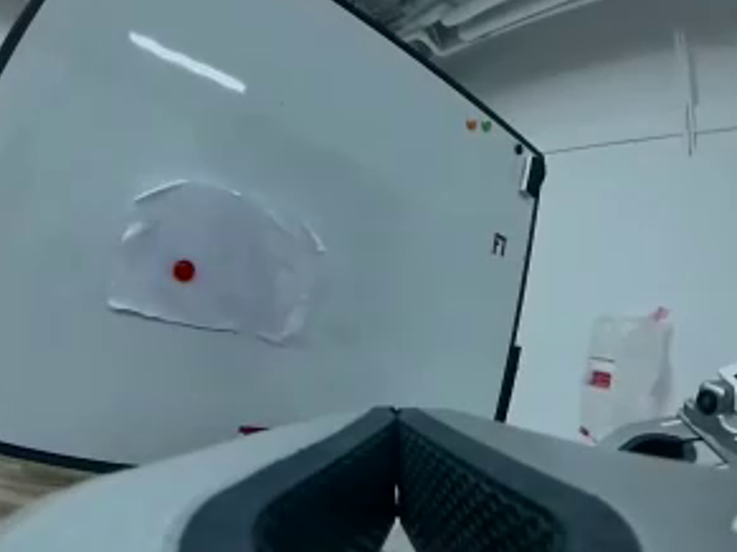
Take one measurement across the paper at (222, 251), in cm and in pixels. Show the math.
Real size ≈ 22.8 cm
Endpoints: (204, 328), (238, 190)
Size in pixels = √((238 - 204)² + (328 - 190)²) = 142 px
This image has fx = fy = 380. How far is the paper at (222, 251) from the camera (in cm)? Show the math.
Distance from the camera = focal length · real size / size in pixels = 380 · 22.8 / 142 = 61.0 cm
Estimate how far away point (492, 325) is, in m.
0.985
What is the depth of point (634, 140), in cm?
165.1
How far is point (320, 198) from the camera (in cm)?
69.2
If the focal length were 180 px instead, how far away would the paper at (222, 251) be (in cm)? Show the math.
Distance from the camera = focal length · real size / size in pixels = 180 · 22.8 / 142 = 28.9 cm
